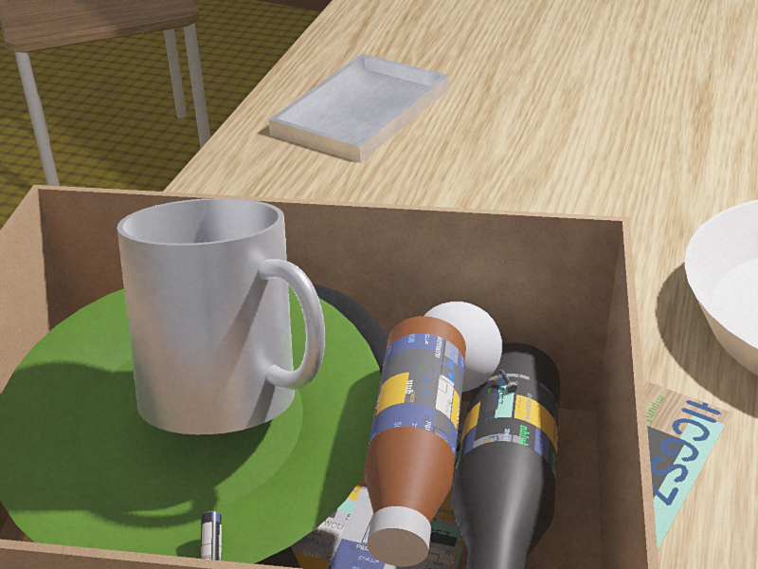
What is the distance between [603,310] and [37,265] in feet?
1.272

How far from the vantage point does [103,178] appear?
278.6 cm

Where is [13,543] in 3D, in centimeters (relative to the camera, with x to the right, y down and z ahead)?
(-16.6, 11.8, 49.0)

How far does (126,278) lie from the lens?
571 millimetres

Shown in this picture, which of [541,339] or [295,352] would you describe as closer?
[295,352]

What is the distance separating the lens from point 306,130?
1100 mm

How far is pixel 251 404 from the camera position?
58.1 cm

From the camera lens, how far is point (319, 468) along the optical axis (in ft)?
1.960

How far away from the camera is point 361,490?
27.59 inches

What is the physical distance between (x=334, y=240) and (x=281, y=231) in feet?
0.485

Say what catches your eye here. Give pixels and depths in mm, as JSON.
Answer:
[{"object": "mug", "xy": [214, 314], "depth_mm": 556}, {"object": "tray", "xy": [359, 107], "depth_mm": 1169}]

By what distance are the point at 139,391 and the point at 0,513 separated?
189 millimetres

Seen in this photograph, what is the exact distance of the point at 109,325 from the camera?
0.679 m

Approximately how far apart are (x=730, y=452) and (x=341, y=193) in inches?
17.64

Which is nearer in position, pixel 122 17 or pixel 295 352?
pixel 295 352

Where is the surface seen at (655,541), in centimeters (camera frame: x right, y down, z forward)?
(12.3, 11.5, 48.2)

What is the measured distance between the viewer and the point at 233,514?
58.1 cm

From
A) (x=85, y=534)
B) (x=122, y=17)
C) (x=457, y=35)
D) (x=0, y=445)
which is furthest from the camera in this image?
(x=122, y=17)
